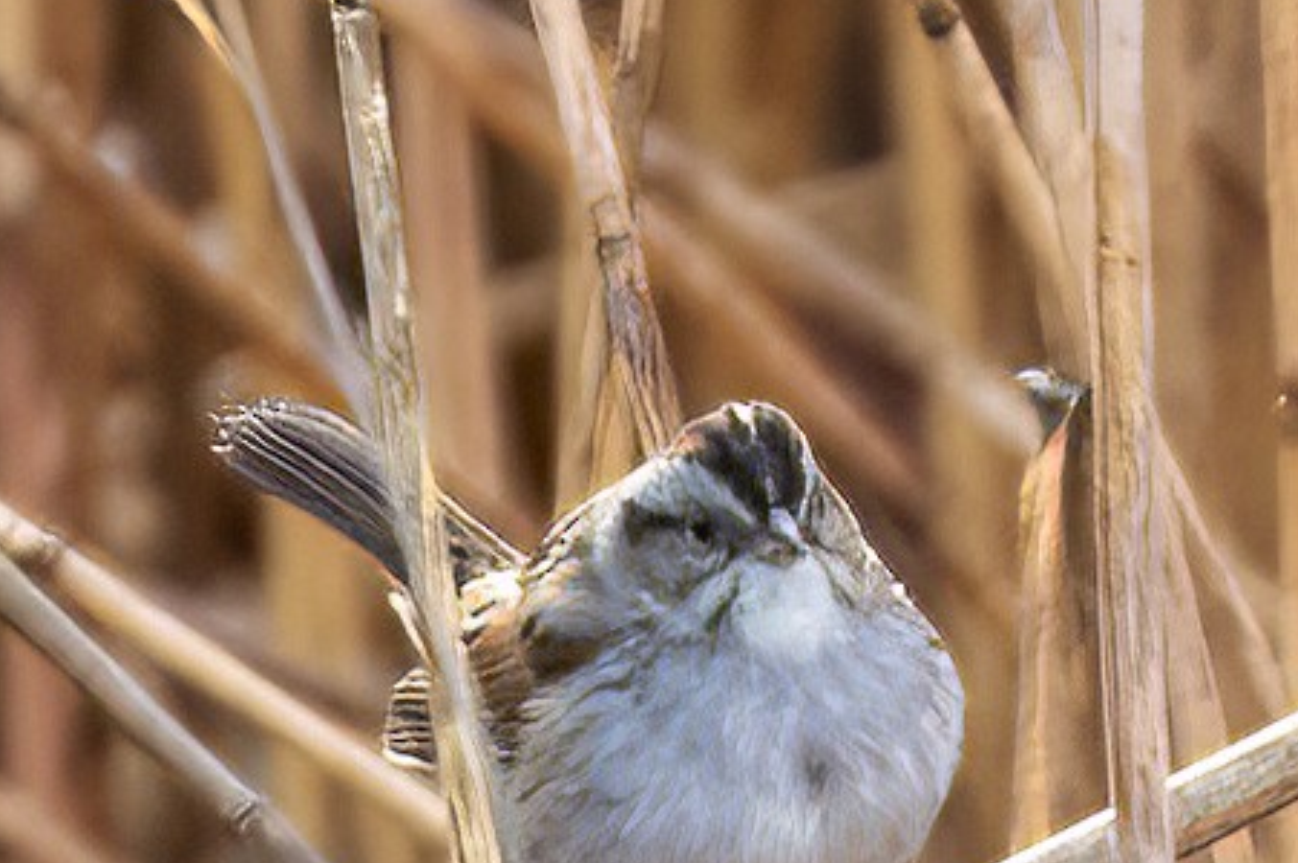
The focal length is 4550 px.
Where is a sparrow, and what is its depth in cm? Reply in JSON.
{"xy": [669, 686], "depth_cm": 65.9}
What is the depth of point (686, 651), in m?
0.66
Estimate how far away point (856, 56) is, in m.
0.78
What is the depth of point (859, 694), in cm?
65.1
